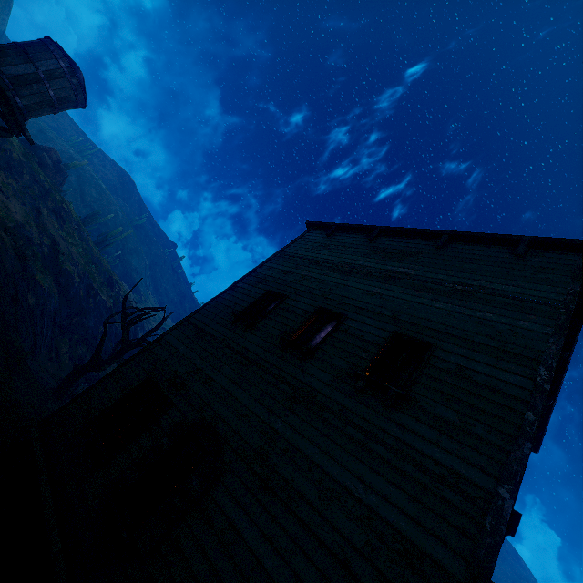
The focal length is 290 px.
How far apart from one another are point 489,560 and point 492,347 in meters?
3.09

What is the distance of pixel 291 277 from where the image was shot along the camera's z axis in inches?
354

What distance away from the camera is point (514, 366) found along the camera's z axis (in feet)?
15.4

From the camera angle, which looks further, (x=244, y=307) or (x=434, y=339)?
(x=244, y=307)

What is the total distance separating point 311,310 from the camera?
290 inches

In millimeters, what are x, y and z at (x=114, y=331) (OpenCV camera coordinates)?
(-16838, 3766, 27703)

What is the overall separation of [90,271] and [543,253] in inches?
1232

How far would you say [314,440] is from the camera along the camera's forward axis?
15.1 ft

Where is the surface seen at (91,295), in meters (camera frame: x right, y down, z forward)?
(-17.33, 0.36, 25.27)

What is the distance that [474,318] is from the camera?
5711 mm

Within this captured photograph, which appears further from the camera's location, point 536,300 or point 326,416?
point 536,300

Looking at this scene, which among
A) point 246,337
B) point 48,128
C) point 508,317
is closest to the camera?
point 508,317

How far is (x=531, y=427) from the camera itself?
390 centimetres

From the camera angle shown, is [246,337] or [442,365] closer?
[442,365]

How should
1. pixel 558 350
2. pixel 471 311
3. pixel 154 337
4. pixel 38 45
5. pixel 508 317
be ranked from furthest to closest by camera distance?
pixel 154 337 → pixel 38 45 → pixel 471 311 → pixel 508 317 → pixel 558 350

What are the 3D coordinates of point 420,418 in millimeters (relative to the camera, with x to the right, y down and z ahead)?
(1955, 1928, 4422)

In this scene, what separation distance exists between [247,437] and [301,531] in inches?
64.8

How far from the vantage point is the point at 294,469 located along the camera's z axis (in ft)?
14.2

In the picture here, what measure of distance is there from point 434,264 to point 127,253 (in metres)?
61.4

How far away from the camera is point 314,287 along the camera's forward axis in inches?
321

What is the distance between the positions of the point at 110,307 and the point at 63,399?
53.5 ft

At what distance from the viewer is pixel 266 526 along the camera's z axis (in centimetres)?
386

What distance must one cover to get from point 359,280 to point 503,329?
134 inches
